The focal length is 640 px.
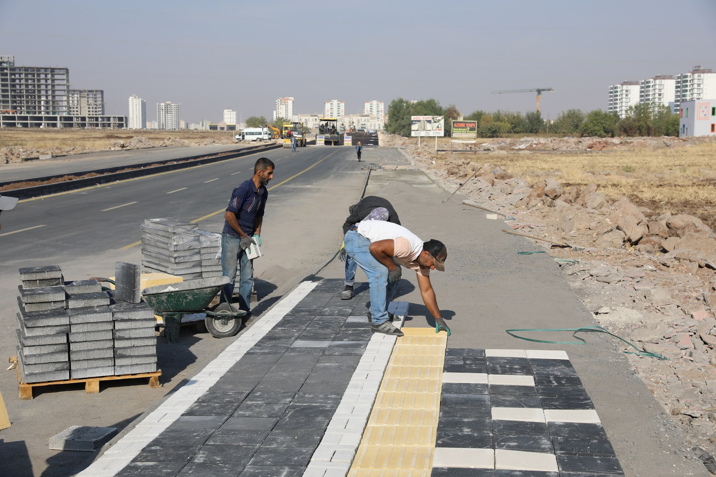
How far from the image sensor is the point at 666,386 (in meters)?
6.34

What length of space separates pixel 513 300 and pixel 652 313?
193 cm

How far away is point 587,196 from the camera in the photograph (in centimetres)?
2017

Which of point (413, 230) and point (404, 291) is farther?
point (413, 230)

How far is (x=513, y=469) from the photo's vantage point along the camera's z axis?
421 cm

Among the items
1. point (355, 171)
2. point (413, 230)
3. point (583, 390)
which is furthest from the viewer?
point (355, 171)

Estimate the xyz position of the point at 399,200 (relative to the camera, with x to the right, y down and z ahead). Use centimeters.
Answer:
(151, -139, 2359)

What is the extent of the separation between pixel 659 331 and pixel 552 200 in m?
13.5

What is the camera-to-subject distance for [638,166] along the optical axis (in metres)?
42.1

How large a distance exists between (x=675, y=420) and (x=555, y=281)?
17.2 ft

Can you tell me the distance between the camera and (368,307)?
8594 millimetres

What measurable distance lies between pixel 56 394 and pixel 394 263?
361 centimetres

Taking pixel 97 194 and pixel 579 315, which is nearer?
pixel 579 315

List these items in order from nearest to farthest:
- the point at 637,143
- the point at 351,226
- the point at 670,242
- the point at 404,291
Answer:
the point at 351,226 < the point at 404,291 < the point at 670,242 < the point at 637,143

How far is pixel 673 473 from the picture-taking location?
4316mm

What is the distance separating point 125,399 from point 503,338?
4.13 metres

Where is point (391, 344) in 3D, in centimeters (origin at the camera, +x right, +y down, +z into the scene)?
(36, 115, 696)

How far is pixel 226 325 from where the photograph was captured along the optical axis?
7820 millimetres

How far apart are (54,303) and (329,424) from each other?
2.95 metres

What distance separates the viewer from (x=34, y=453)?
4941 millimetres

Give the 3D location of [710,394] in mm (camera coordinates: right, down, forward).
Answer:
(3275, 1450, 5953)

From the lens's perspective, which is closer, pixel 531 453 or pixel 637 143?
pixel 531 453

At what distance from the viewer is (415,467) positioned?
4.26 meters
